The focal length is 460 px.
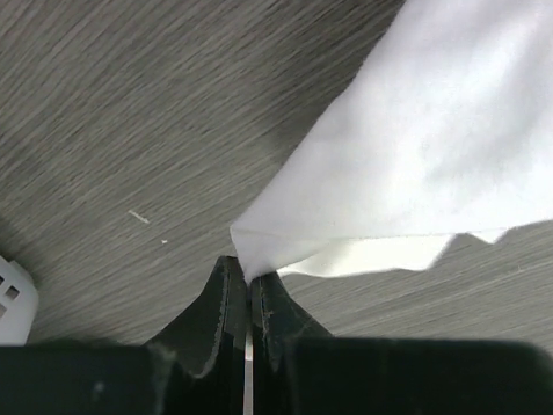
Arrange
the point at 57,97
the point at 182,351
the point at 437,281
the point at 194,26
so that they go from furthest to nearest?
the point at 437,281 → the point at 57,97 → the point at 194,26 → the point at 182,351

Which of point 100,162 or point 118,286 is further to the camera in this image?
point 118,286

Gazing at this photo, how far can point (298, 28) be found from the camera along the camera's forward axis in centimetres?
15.7

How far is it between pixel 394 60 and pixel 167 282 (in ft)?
0.560

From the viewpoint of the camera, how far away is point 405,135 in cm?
12.6

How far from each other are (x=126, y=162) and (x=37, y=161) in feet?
0.151

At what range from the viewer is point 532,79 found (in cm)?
12.4

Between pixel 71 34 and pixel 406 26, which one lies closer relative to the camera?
pixel 406 26

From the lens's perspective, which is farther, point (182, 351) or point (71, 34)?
point (71, 34)

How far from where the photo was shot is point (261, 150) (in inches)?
7.36

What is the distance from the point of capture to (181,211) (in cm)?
21.3

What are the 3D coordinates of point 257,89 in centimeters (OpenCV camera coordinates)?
(-0.7, -4.4, 17.2)

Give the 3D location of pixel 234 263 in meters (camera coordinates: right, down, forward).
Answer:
(-0.012, 0.016, 0.133)

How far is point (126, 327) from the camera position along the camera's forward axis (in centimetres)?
27.1

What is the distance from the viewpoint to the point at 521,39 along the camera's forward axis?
0.120 meters

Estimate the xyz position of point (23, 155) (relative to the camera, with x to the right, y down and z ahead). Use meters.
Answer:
(-0.119, -0.024, 0.208)

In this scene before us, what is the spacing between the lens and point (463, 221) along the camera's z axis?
0.482 ft

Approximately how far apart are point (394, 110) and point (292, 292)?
0.131 metres

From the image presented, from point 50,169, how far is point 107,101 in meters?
0.052

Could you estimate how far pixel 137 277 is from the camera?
0.800 ft

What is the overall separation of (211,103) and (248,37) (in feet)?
0.099

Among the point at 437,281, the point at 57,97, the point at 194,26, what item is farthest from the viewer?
the point at 437,281

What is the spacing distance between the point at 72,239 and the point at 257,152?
0.117 meters
